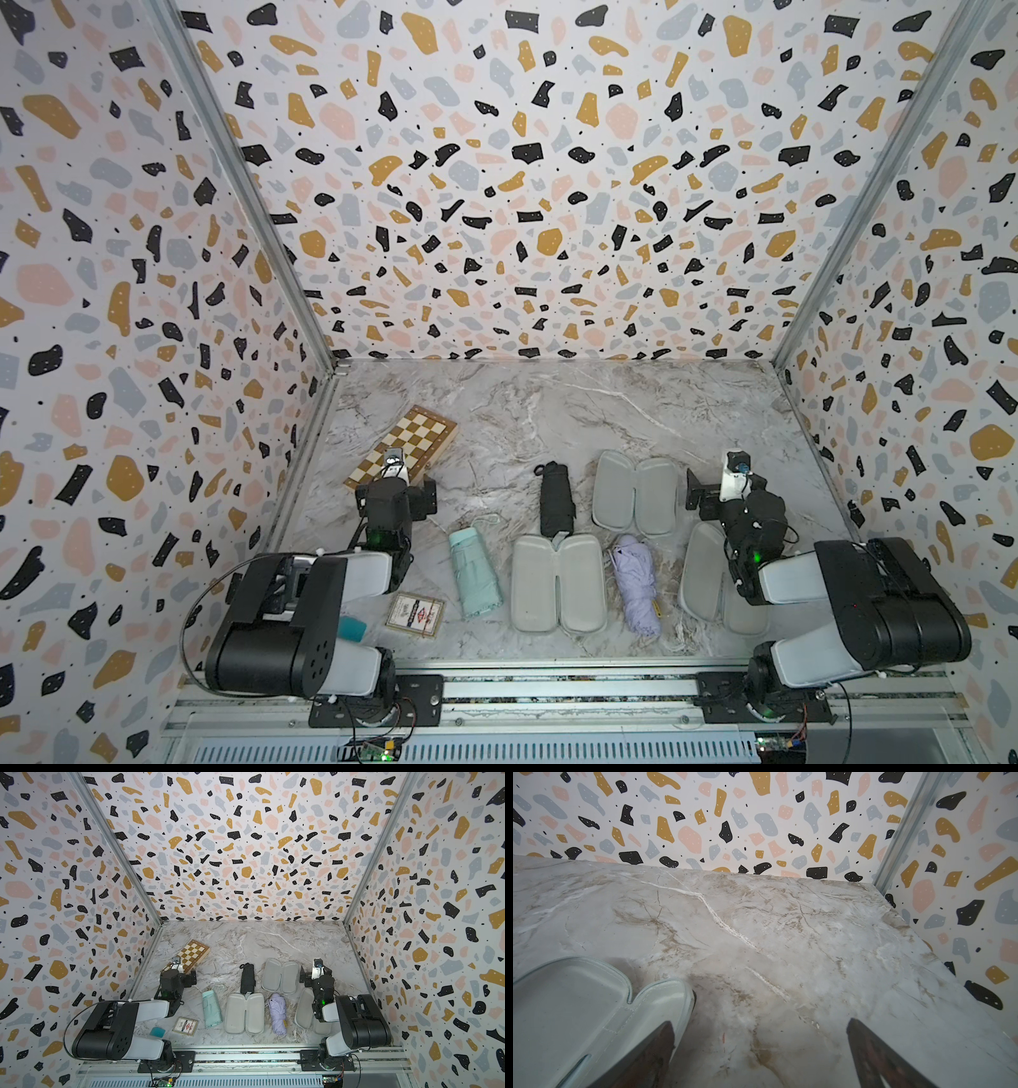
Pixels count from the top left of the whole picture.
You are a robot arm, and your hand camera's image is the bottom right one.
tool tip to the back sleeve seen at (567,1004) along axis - 7.2 cm.
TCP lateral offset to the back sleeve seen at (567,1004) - Left: 21.0 cm.
